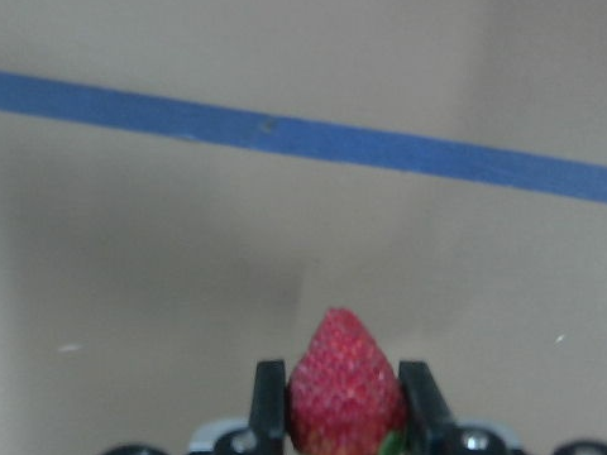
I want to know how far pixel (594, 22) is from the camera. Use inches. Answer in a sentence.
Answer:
From the lens, pixel (594, 22) is about 5.7 in away.
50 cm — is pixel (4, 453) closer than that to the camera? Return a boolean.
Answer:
True
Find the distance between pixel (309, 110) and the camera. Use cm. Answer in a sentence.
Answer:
Measured from the camera, pixel (309, 110) is 15.1 cm away.
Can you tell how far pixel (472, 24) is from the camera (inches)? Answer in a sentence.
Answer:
Pixel (472, 24) has a depth from the camera of 5.7 in.
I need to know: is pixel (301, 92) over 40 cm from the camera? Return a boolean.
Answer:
False
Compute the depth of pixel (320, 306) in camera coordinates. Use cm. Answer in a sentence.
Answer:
Pixel (320, 306) lies at roughly 16.9 cm from the camera.
